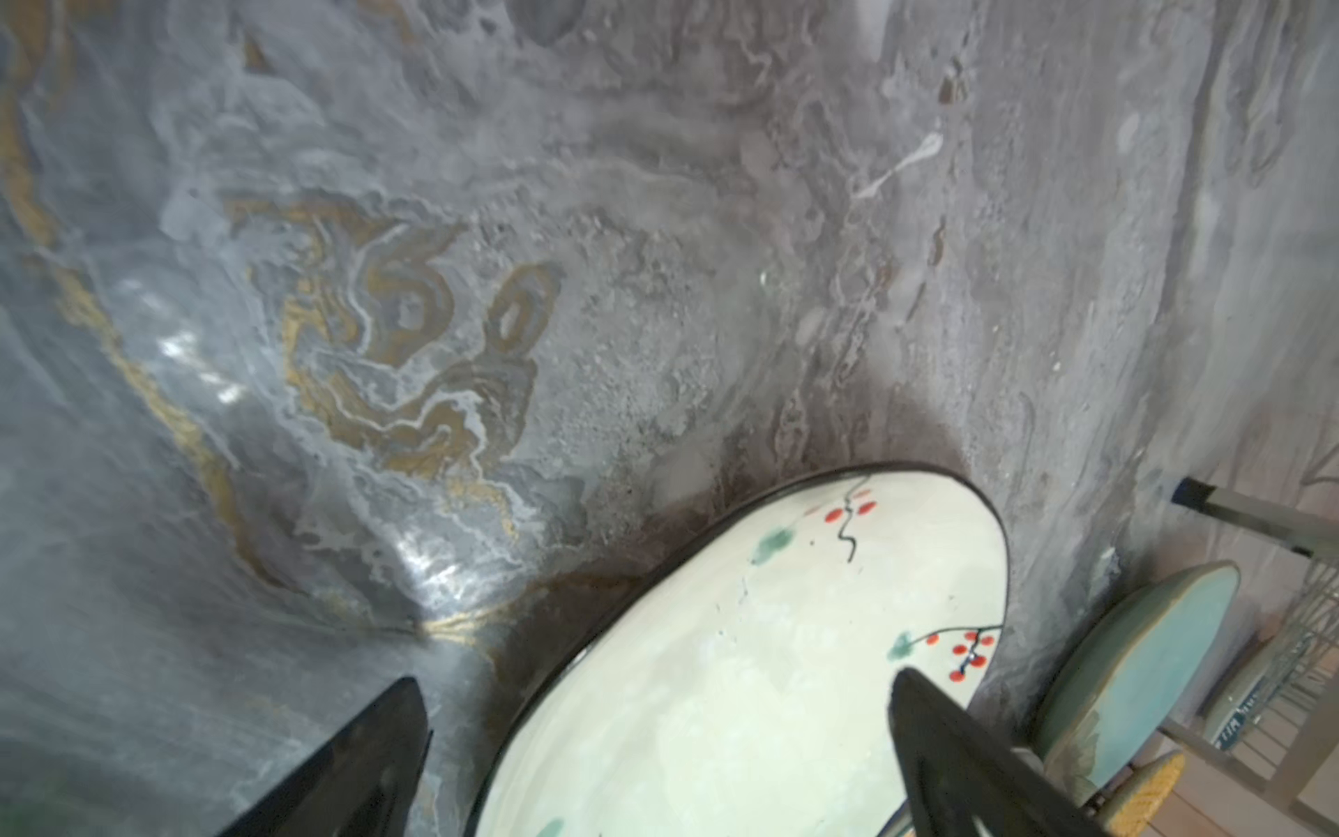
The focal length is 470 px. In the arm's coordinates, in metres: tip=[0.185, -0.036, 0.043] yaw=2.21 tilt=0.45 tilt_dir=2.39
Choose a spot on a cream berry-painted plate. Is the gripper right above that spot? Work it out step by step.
Cream berry-painted plate: pixel (708, 725)
Going straight down, the gripper lands at: (606, 592)
Gap right in the image ≈ 0.033 m
Gap up in the image ≈ -0.063 m
Image right, in the arm's axes = (cos(yaw), sin(yaw)) = (cos(2.21), sin(2.21)) = (-0.597, 0.803)
Image up, in the arm's axes = (-sin(yaw), cos(yaw)) = (-0.803, -0.597)
Move = gap right × image right + gap up × image up = 0.033 × (-0.597, 0.803) + (-0.063) × (-0.803, -0.597) = (0.031, 0.064) m
New position = tip + move = (0.185, -0.036) + (0.031, 0.064) = (0.216, 0.028) m
Distance to move = √(0.031² + 0.064²) = 0.071 m
Lined up (within 0.02 m)? 0.071 ≥ 0.02, so no
